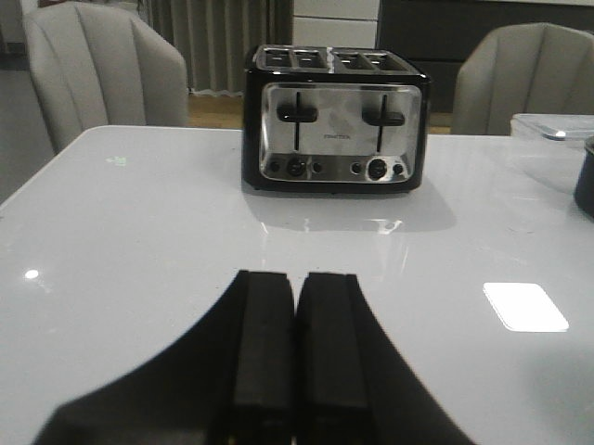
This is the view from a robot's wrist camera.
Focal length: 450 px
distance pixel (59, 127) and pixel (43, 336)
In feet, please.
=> 3.6 feet.
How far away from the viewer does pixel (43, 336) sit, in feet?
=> 1.3 feet.
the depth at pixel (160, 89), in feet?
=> 5.1 feet.
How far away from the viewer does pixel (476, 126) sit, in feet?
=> 5.5 feet.
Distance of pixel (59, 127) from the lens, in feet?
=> 4.3 feet.
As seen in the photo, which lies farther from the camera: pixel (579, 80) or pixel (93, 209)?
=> Pixel (579, 80).
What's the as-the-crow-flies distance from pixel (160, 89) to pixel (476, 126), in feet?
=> 3.7 feet.
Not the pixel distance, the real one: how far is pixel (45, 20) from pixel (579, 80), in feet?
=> 5.5 feet.
